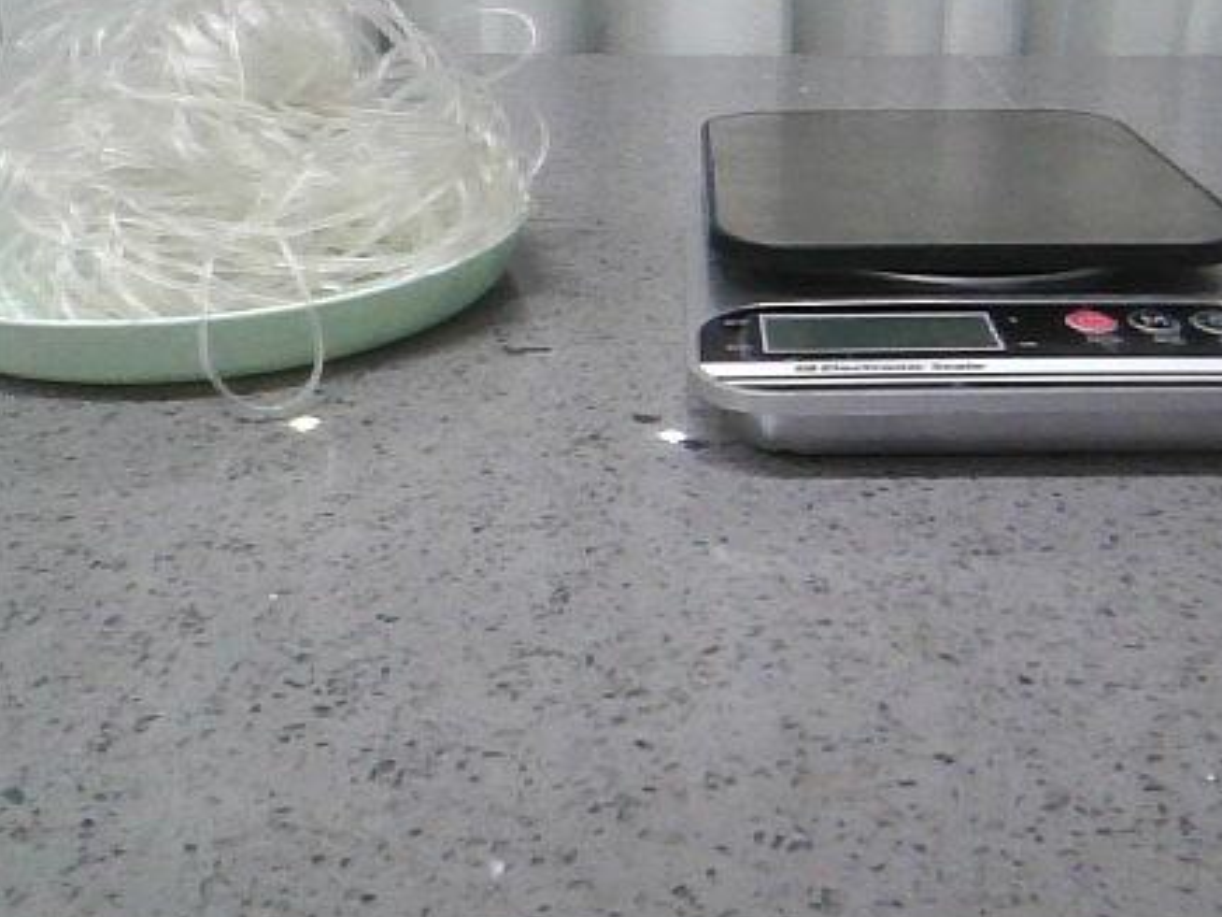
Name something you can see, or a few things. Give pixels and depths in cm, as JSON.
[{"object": "white translucent vermicelli bundle", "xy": [194, 130], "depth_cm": 34.3}, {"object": "pale green round plate", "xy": [135, 295], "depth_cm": 34.3}, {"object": "silver black kitchen scale", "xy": [962, 284], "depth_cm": 34.3}]
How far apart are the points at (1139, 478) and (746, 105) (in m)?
0.513
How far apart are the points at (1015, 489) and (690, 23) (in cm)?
53.2
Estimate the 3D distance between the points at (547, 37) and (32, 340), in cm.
48.8
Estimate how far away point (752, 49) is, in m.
0.762
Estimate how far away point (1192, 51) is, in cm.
76.4
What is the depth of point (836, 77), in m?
0.846
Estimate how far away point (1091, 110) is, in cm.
83.5
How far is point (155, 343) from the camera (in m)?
0.326
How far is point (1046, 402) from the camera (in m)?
0.286
